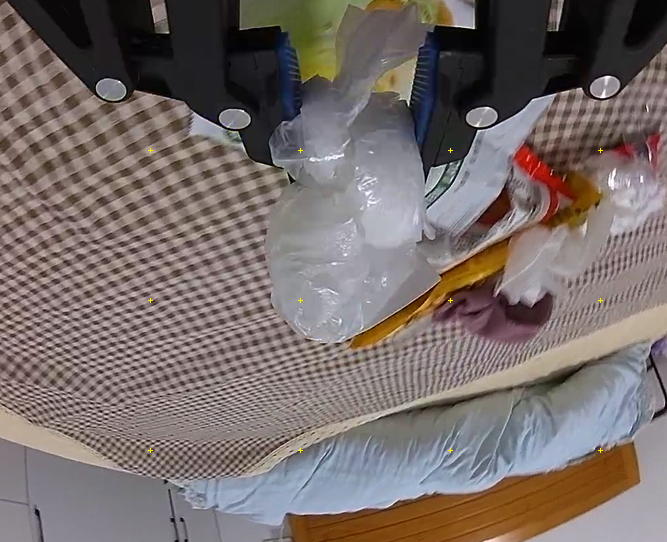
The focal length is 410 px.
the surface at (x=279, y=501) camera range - 82.6 cm
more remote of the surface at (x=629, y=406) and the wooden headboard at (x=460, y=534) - the wooden headboard at (x=460, y=534)
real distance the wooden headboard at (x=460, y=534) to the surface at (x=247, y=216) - 192.7 cm
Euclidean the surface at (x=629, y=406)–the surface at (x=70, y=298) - 152.9 cm
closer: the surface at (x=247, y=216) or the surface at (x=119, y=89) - the surface at (x=119, y=89)
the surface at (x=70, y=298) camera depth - 27.7 cm
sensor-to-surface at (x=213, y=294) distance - 32.7 cm
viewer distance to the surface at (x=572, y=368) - 106.9 cm
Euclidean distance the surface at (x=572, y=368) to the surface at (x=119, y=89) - 130.1 cm
